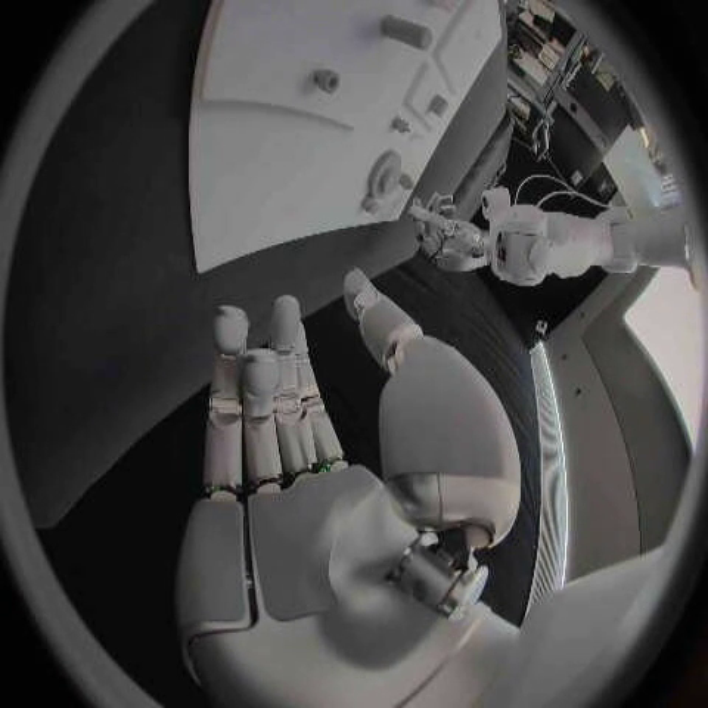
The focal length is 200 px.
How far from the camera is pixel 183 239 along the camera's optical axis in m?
0.104

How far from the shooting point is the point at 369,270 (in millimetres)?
421

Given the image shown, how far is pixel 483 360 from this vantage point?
1000mm

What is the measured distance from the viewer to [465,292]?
1.041 metres

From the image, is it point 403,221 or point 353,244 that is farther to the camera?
point 403,221

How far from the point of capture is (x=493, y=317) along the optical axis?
110.3 cm

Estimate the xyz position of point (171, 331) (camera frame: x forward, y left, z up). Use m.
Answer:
(0.141, 0.162, 0.016)

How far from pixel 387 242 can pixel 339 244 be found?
0.158 m

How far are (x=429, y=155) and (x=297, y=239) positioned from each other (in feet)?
0.801

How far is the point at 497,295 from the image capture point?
1.161m

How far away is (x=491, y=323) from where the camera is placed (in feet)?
3.566

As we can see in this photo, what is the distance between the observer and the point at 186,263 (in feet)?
0.386

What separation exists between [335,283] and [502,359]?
4.164 ft

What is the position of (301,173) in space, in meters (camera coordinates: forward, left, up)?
(0.138, 0.038, 0.120)

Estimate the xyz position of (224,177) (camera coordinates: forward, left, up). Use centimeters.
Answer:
(9.5, 8.0, 9.2)

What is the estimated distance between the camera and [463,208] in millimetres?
608

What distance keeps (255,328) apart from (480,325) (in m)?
1.217

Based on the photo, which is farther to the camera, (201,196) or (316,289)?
(316,289)

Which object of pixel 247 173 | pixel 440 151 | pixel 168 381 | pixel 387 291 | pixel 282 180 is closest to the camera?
pixel 247 173

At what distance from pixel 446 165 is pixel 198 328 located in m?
0.476

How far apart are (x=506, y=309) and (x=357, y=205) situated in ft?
4.910

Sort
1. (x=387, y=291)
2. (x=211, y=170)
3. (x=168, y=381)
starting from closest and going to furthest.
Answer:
(x=211, y=170) → (x=168, y=381) → (x=387, y=291)
